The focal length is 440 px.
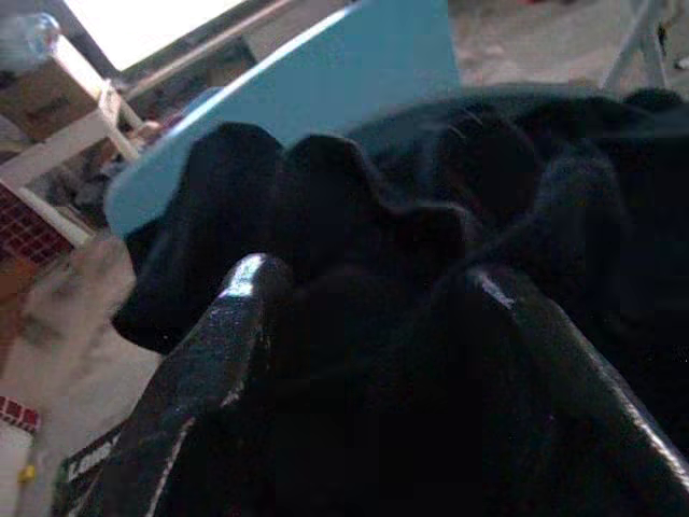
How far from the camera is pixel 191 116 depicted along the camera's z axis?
0.367 metres

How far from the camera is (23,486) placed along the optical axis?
0.999m

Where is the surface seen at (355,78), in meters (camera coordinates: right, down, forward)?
(0.006, -0.172, 0.404)

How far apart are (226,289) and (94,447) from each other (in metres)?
0.945

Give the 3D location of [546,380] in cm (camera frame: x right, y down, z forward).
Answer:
(2.9, 1.8, 6.3)

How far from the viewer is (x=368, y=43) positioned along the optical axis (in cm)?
40.1

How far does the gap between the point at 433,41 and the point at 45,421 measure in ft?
4.203

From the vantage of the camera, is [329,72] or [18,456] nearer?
[329,72]

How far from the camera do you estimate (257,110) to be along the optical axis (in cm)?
37.3

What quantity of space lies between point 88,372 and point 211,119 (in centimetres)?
110.1

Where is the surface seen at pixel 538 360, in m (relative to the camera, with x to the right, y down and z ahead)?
(0.029, 0.015, 0.066)

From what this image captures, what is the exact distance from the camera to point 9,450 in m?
1.016

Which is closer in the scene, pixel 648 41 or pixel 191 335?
pixel 191 335

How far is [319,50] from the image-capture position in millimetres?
384

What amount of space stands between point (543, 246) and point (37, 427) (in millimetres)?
1386

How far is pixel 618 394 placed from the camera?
0.060 meters

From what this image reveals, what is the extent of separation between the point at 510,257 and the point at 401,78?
0.375 metres

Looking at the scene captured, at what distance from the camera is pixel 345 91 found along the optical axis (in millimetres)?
403

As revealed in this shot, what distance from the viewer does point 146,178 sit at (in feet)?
1.150

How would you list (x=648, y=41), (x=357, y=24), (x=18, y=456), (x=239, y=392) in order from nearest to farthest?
(x=239, y=392) → (x=357, y=24) → (x=648, y=41) → (x=18, y=456)

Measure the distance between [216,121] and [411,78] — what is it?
0.198m

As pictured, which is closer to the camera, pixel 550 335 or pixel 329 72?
pixel 550 335

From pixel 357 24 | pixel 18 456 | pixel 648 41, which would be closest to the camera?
pixel 357 24
